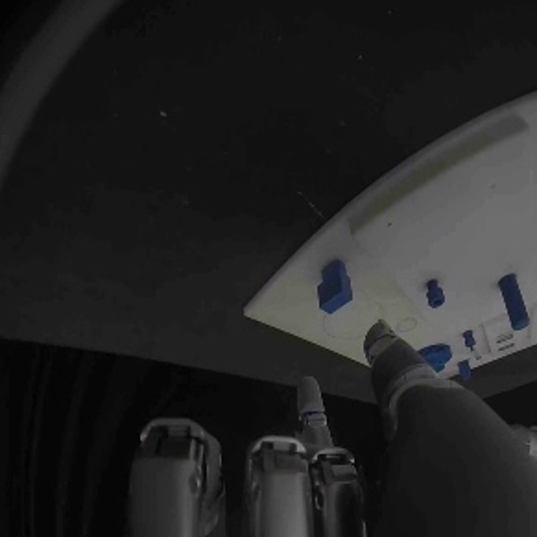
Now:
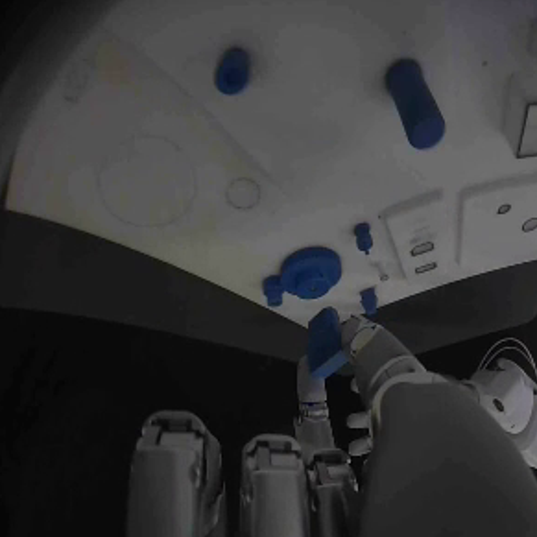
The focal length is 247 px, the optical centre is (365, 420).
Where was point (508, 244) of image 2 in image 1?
out of view
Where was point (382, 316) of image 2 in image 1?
[470, 374]
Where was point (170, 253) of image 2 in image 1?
[347, 348]
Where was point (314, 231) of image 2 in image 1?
[439, 337]
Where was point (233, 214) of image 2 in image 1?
[395, 331]
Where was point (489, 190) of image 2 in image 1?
out of view
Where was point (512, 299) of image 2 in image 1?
out of view
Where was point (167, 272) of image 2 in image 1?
[337, 357]
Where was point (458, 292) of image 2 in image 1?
[528, 353]
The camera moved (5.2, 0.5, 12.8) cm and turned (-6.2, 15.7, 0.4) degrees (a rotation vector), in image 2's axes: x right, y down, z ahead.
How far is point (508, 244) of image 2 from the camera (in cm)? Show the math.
In image 1: out of view, so can't triangulate
Depth: about 22.9 cm
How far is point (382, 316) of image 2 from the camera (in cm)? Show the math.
In image 1: (470, 374)
Lens distortion: too large to triangulate
Depth: about 39.8 cm
